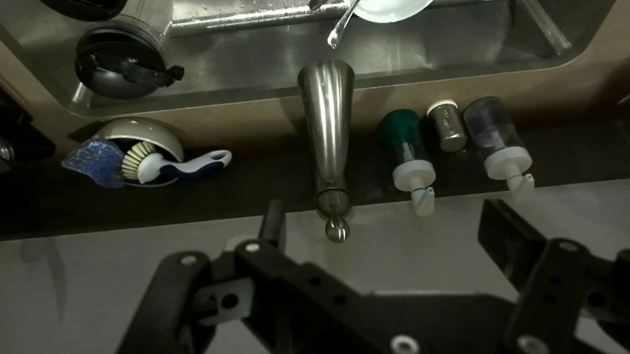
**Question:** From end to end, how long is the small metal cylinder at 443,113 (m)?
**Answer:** 0.081 meters

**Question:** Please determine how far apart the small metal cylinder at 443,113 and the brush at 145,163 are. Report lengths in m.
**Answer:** 0.448 meters

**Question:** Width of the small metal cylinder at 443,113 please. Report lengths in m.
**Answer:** 0.037 meters

